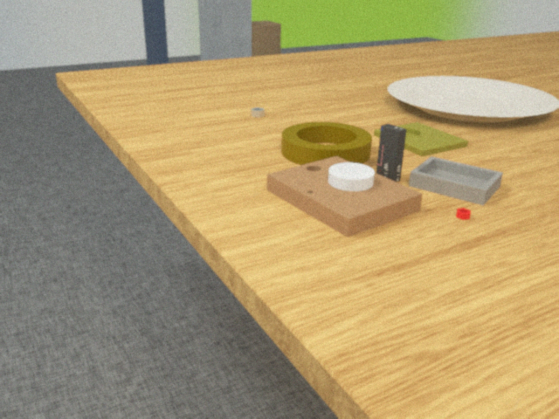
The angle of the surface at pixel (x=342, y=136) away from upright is 0°.
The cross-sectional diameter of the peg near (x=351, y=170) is 0.046 m.
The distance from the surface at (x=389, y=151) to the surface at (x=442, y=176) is 0.070 m.
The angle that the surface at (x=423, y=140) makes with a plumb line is 89°.
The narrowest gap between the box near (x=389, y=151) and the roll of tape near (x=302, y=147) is 0.036 m.
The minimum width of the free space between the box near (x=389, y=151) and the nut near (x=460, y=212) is 0.090 m.
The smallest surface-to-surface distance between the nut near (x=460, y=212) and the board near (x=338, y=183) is 0.035 m.
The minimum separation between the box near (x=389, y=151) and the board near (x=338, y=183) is 0.028 m.
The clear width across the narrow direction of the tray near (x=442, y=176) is 0.050 m.
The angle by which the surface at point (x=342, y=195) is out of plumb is 90°.
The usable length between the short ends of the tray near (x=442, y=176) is 0.071 m.
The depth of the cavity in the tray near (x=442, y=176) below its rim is 0.012 m.
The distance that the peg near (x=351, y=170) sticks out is 0.012 m.
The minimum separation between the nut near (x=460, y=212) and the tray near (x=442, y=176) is 0.032 m.
